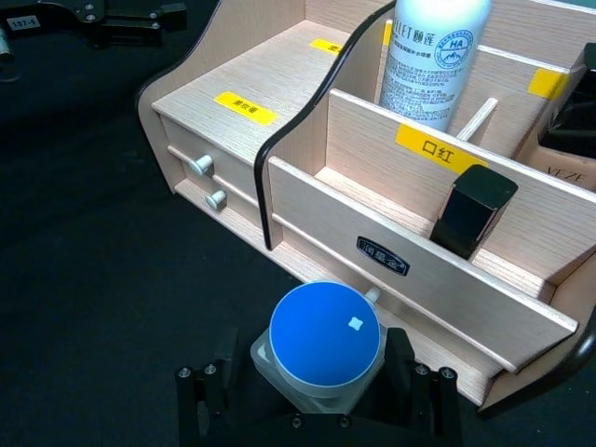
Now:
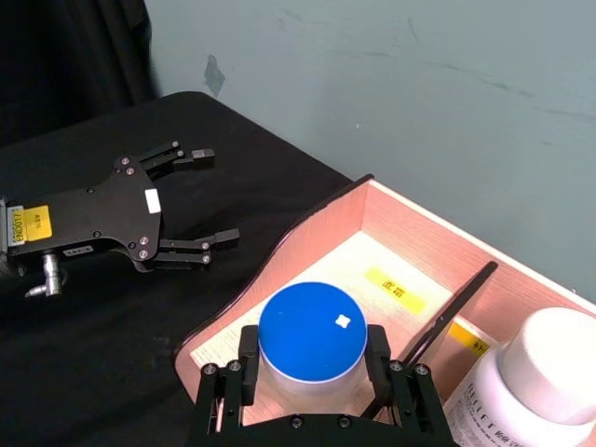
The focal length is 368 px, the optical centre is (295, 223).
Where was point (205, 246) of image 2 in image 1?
[153, 16]
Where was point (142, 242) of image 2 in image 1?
[87, 7]
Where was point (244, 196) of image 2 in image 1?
hidden
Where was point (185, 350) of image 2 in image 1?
[146, 99]
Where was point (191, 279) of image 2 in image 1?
hidden
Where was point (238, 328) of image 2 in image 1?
[196, 85]
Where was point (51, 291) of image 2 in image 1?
[2, 51]
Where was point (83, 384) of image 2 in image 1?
[58, 190]
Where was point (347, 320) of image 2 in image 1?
moved
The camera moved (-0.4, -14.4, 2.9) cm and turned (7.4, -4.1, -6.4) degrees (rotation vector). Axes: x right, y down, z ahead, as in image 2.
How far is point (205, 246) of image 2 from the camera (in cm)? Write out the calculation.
Match in image 1: (153, 16)
Lens distortion: small
Without the rotation = (153, 16) rotated by (-7.4, 4.1, 6.4) degrees = (209, 67)
Shift in y = 67 − 246 = -179 px
Pixels from centre = 67 − 223 = -156 px
Depth = (focal length × move down − pixels from centre × move ahead) ÷ shift = (368 × (-14.4) − (-156) × 2.9) ÷ (-179) = (-5299.2 − (-452.4)) ÷ (-179) = -4846.8 ÷ (-179) = 27.1 cm
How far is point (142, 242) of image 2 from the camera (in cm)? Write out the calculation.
Match in image 1: (87, 7)
Lens distortion: small
Without the rotation = (87, 7) rotated by (-7.4, 4.1, 6.4) degrees = (153, 55)
Shift in y = 55 − 242 = -187 px
Pixels from centre = 55 − 223 = -168 px
Depth = (focal length × move down − pixels from centre × move ahead) ÷ shift = (368 × (-14.4) − (-168) × 2.9) ÷ (-187) = (-5299.2 − (-487.2)) ÷ (-187) = -4812 ÷ (-187) = 25.7 cm
